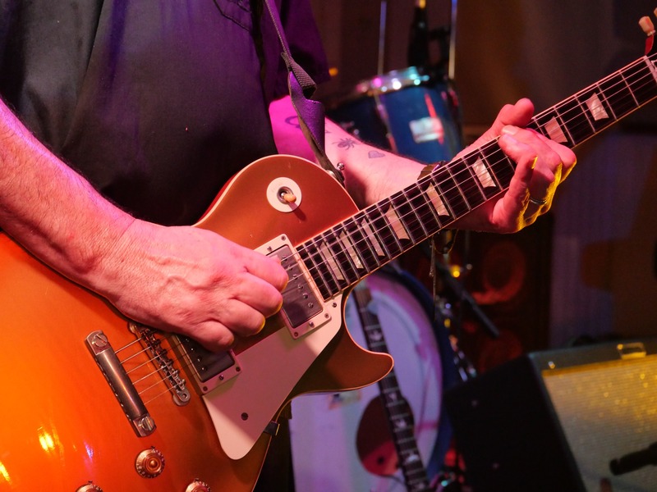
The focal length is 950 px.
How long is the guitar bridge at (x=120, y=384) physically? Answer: about 93 mm
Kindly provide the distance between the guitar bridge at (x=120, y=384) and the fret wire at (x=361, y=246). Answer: about 256 mm
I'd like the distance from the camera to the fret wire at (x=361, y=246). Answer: about 875 mm
